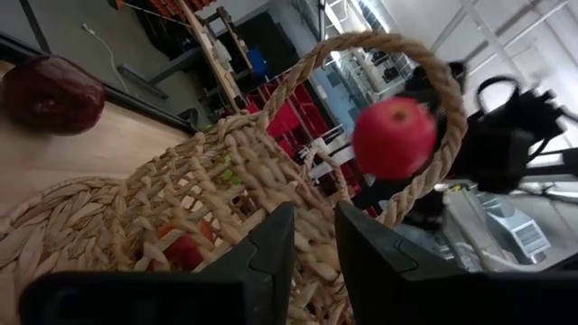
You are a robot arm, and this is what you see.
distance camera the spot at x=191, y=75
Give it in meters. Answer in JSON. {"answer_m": 3.51}
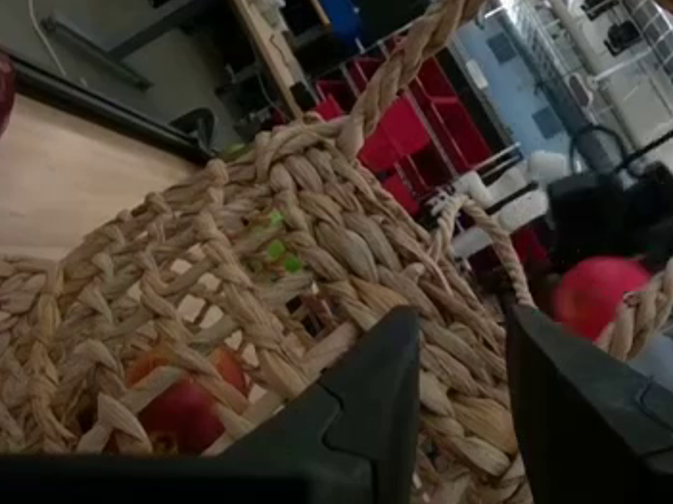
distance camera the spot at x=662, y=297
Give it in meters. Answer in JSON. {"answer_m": 0.17}
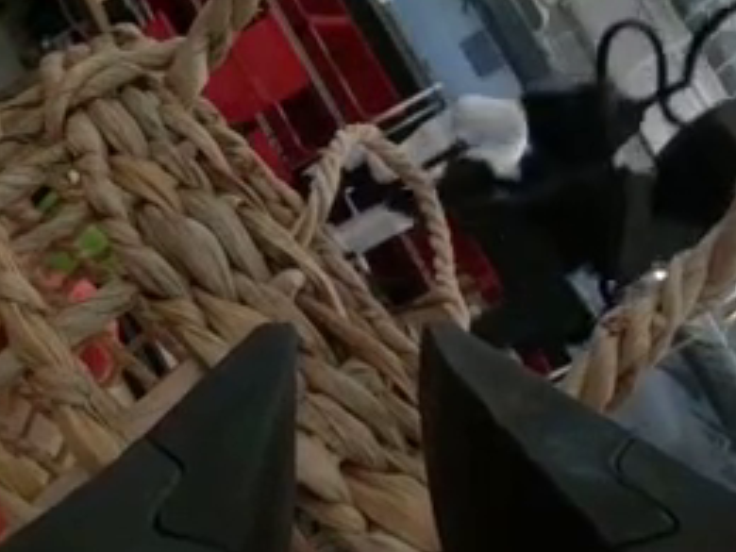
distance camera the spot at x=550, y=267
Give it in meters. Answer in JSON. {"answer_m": 0.55}
